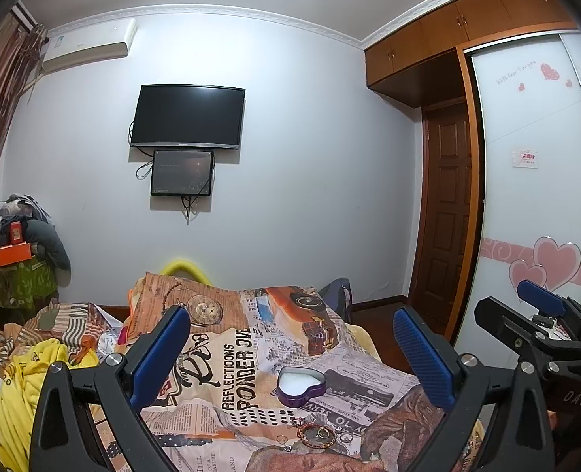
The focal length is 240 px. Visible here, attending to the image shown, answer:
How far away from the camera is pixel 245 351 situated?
536mm

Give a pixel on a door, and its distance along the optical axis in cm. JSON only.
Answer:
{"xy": [447, 237], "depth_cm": 179.1}

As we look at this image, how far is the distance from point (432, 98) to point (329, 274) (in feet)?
6.12

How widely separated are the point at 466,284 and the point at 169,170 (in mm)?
1835

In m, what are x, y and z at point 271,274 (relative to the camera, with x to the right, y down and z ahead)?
(-0.138, 0.275, 1.740)

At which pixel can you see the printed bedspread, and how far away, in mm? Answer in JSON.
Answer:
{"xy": [232, 352], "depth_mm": 525}

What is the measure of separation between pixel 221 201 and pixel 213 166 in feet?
0.78

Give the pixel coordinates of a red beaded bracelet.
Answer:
(318, 435)

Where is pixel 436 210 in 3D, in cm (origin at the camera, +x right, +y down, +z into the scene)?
(131.9, -23.7, 190.2)

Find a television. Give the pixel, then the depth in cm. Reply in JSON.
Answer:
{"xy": [187, 117], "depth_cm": 130.5}

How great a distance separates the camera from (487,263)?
0.96 metres

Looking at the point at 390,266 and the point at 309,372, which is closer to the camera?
the point at 309,372

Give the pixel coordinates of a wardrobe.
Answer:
(540,204)

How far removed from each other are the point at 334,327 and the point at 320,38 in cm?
218.0

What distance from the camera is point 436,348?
0.243 ft

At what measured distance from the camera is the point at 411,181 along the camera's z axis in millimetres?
2117

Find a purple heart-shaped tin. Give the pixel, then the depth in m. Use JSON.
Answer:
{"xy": [301, 387], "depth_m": 0.413}

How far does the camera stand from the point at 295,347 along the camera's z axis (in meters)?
0.59

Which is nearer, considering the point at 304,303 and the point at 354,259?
the point at 304,303

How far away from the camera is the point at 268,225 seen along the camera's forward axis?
167.7 centimetres

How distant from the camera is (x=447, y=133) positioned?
1709 millimetres

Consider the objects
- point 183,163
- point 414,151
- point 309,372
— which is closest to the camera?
point 309,372

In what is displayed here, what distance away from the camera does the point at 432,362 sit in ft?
0.23
